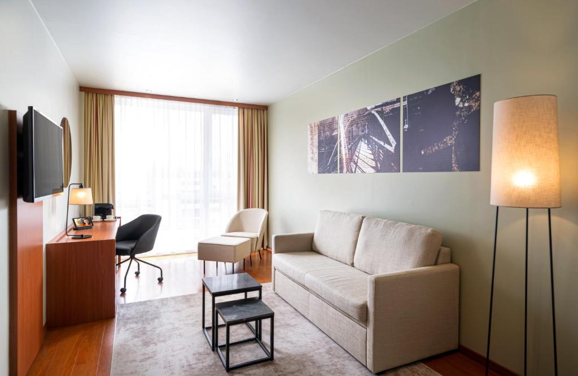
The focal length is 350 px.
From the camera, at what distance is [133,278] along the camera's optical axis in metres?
4.63

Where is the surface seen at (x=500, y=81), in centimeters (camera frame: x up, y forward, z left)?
(75, 244, -148)

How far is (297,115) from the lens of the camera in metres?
5.45

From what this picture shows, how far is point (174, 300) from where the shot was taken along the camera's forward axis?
3.81m

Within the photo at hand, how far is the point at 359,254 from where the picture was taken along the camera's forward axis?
335 centimetres

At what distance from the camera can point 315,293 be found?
10.1 feet

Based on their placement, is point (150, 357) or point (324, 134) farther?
point (324, 134)

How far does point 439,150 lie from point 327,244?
5.21 feet

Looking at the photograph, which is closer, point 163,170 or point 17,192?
point 17,192

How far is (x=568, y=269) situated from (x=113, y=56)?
4496mm

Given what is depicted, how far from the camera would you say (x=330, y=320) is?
288cm

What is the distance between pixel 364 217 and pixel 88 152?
4.25 meters

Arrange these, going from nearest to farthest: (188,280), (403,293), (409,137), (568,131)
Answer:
(568,131)
(403,293)
(409,137)
(188,280)

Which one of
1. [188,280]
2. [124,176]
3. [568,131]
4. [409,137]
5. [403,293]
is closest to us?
[568,131]

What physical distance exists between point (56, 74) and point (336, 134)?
3.14 m

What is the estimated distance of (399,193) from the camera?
3.36m

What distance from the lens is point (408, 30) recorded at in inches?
124

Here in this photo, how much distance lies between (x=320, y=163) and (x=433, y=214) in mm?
2016

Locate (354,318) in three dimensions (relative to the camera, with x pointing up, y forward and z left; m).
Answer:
(-0.96, 2.56, -0.48)

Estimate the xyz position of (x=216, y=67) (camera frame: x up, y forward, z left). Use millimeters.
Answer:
(1462, 4242, 880)

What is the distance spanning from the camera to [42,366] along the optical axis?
8.21ft

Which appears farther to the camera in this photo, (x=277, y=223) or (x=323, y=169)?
(x=277, y=223)

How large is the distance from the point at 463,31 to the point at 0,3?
3.10 meters
